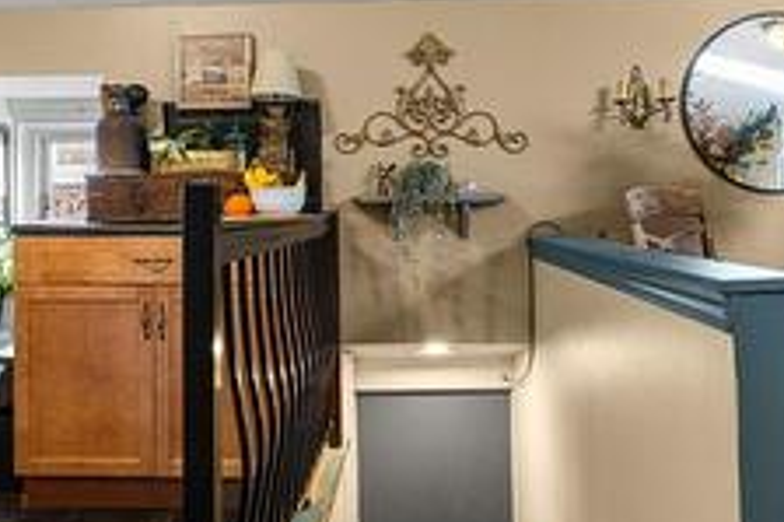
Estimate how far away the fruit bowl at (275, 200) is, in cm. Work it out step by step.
Edges: (253, 203), (306, 198)
Real span ≈ 22.4 cm
Apparent span = √((306 − 253)² + (203 − 198)²) = 53 px
Focal length ≈ 730 px
Distance from the camera = focal length × real span / apparent span = 730 × 22.4 / 53 = 308.5 cm
